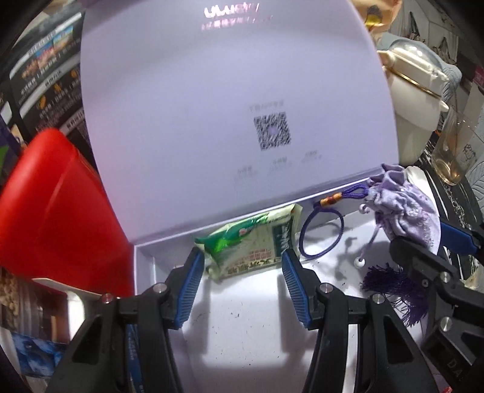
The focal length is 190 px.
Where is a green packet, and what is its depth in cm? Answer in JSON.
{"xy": [253, 243], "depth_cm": 11.8}
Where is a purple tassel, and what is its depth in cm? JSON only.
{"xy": [389, 281], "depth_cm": 11.4}
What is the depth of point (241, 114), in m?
0.092
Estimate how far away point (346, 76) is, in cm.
8.6
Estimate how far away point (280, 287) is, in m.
0.135
